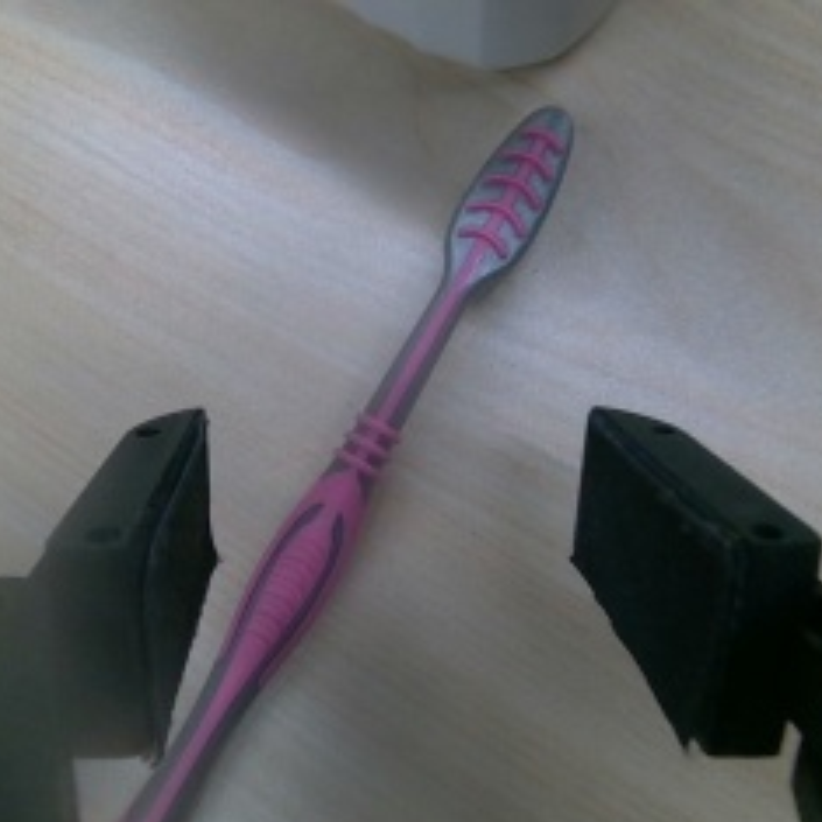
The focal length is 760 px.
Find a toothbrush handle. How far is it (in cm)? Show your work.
Pixel: (306, 557)
Edge pixels: (234, 622), (289, 653)
Span in pixels = √((289 - 234)² + (653 - 622)²) = 63 px
Real span ≈ 1.1 cm
Distance = focal length · real span / span in pixels = 760 · 1.1 / 63 = 13.3 cm
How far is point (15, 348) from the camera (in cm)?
15.0
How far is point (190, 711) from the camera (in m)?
0.133
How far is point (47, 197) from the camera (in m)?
0.150
